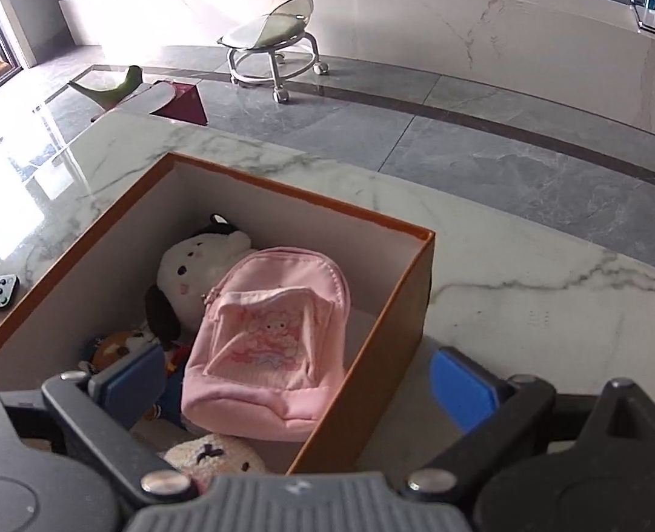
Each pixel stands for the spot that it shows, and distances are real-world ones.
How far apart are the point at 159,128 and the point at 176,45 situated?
4.901ft

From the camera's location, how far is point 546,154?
1.06 m

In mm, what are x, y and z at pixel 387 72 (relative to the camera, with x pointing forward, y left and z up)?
(1380, -202, 627)

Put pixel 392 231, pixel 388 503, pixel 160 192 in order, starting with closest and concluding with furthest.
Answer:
pixel 388 503 → pixel 392 231 → pixel 160 192

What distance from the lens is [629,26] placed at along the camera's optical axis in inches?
36.09

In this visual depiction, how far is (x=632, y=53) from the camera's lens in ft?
3.11

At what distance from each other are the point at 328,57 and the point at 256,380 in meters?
1.48

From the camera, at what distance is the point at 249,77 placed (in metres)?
1.34

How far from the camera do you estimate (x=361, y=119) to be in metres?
1.22

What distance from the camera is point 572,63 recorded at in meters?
1.08

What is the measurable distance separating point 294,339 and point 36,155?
1.61 metres

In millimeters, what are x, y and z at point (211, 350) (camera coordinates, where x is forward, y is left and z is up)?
(245, 64, -48)

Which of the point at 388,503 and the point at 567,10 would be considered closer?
the point at 388,503

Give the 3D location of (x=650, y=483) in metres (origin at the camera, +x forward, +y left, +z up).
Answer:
(0.050, -0.049, -0.033)

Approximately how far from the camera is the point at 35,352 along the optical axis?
269 mm

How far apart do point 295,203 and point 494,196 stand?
80.7cm

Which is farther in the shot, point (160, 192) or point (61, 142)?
point (61, 142)

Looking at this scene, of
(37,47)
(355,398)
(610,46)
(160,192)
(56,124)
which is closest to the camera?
(355,398)

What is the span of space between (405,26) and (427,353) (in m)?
1.25

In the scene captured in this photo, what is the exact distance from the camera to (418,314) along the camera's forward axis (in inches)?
11.46

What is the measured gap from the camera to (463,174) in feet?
3.42

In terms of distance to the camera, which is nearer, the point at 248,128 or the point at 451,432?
the point at 451,432

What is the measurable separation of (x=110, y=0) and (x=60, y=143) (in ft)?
2.79
